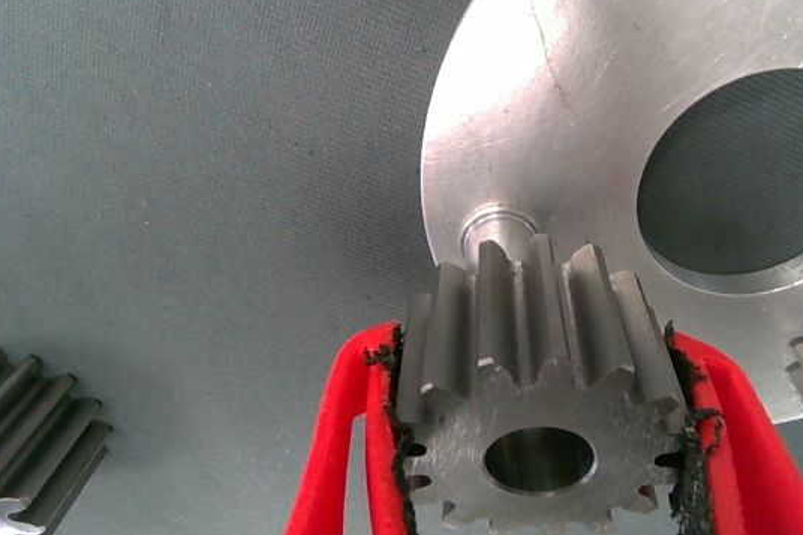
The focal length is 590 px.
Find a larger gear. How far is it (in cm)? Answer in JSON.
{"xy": [541, 403], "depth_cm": 7.5}
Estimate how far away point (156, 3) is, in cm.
11.0
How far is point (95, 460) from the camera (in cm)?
16.4
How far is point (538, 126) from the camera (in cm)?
11.1
